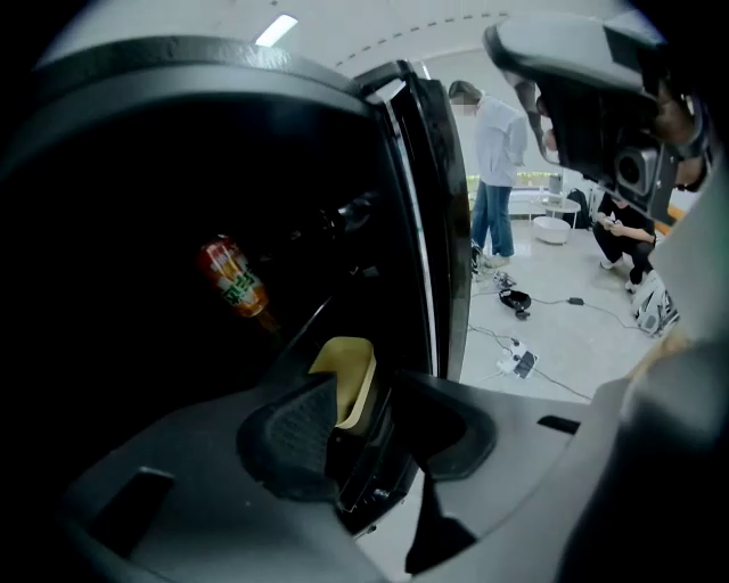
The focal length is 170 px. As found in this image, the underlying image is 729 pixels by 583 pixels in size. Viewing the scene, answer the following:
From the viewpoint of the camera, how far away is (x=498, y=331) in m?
1.090

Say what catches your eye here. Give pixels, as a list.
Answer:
- container [346,377]
- red label [234,279]

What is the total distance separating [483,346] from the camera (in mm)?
1048

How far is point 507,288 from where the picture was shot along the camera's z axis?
1387mm

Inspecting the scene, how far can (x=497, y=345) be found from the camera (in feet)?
3.317

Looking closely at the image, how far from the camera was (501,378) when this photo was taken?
824 millimetres

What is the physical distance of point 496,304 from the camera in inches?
51.26
